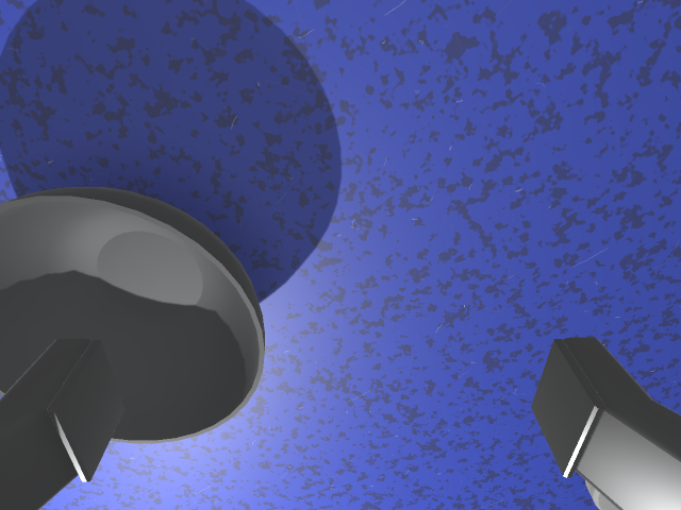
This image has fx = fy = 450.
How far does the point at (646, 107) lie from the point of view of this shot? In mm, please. 262 millimeters
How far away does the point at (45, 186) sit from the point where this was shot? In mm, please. 293 millimeters
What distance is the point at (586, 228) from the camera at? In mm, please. 303 millimeters
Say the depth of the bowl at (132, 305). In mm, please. 336 millimeters
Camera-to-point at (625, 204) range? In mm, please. 293 millimeters
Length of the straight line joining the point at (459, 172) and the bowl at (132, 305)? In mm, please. 251 millimeters
